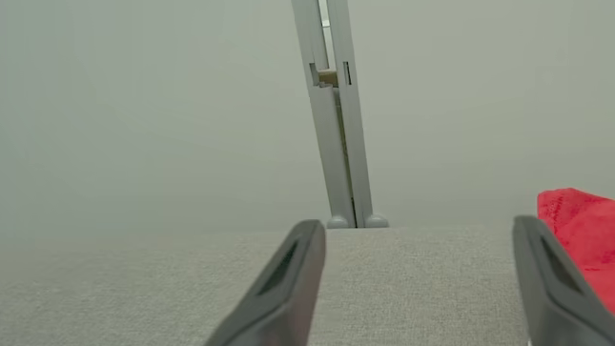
The offset in depth of the spot at (83, 128) relative to the spot at (604, 9) is 335 millimetres.
Measured in 3D, the distance from the spot at (398, 197) to the spot at (427, 58) is 238 millimetres.
In terms of distance to the camera, between the spot at (334, 268) and the spot at (427, 58) the larger belongs to the spot at (427, 58).
The distance between the lens and the spot at (562, 88) is 646 millimetres.
The range from the camera to the spot at (398, 197) is 794 millimetres.
The range from the camera to the spot at (281, 176) is 845 millimetres.
